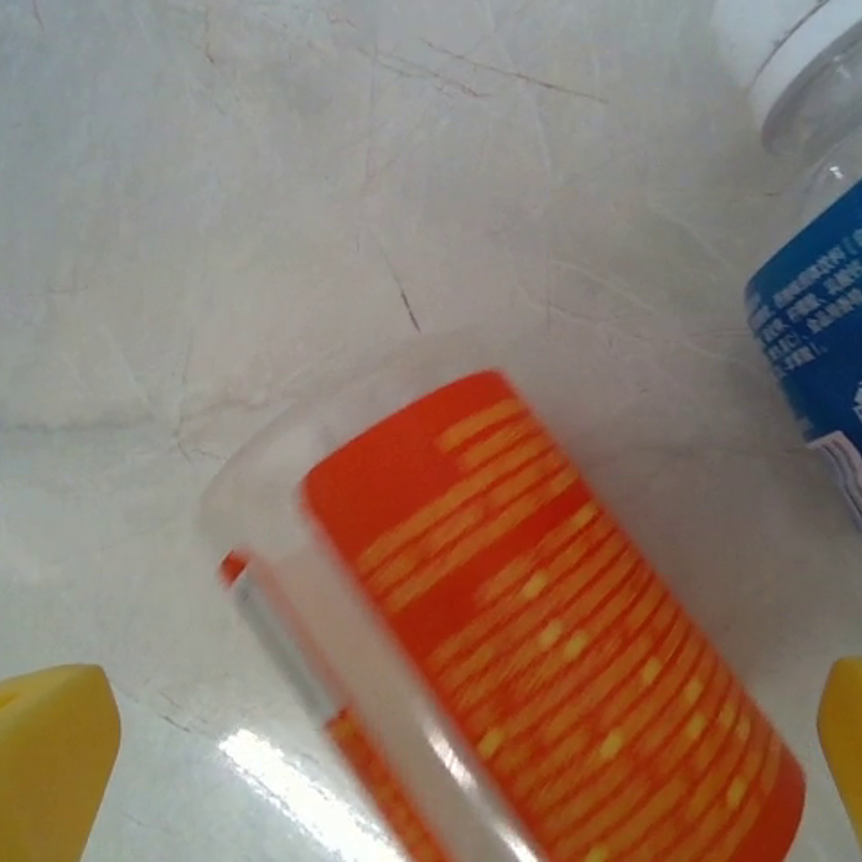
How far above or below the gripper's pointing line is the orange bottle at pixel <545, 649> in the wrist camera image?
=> Up: 0.8cm
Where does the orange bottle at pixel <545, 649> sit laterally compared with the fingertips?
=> Right: 1.0cm
